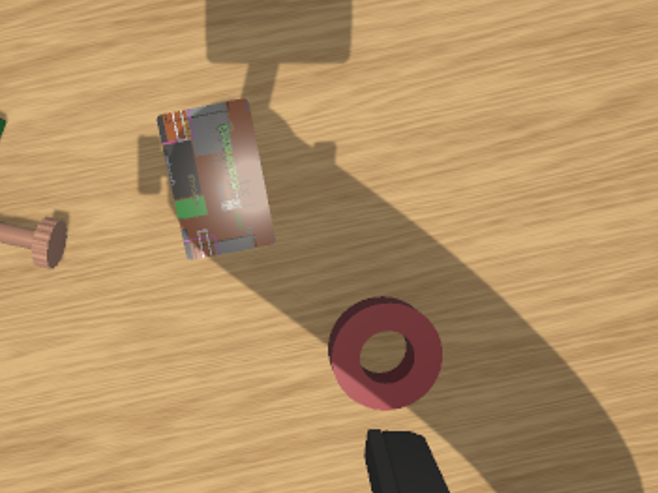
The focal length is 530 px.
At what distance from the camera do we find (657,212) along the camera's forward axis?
13.60 inches

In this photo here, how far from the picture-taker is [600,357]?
0.351m

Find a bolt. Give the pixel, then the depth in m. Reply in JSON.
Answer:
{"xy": [40, 240], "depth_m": 0.272}

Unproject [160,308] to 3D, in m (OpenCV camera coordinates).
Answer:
(-0.104, 0.038, 0.313)

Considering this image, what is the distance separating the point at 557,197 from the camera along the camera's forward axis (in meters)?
0.337

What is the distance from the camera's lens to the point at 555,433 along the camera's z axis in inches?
13.92

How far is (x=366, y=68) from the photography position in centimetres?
31.4

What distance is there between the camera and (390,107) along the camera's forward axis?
0.318 meters

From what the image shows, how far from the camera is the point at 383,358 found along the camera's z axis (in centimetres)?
33.4

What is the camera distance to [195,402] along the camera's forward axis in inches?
12.66

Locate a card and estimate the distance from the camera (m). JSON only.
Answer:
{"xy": [216, 179], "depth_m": 0.308}
